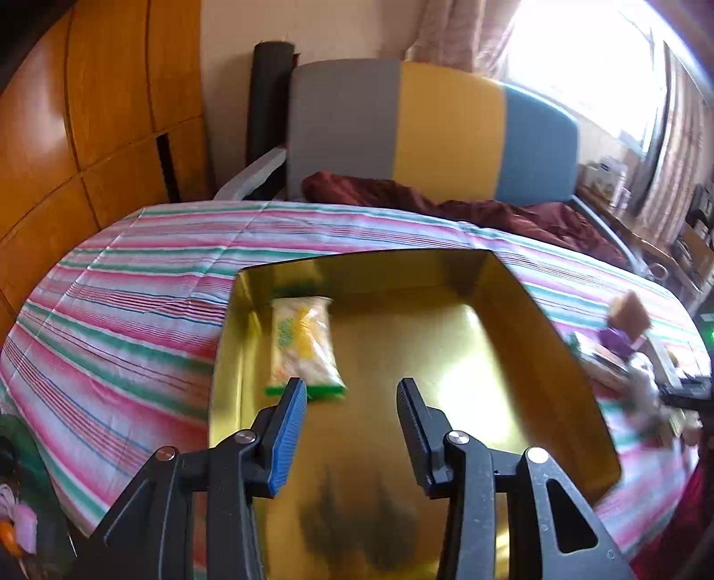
[request] Can you see a gold-lined tray?
[reply] yes
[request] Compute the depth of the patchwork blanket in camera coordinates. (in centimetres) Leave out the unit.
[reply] patchwork blanket not found
[request] Locate a yellow-green snack packet with one point.
[reply] column 303, row 343
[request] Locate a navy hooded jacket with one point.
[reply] not visible
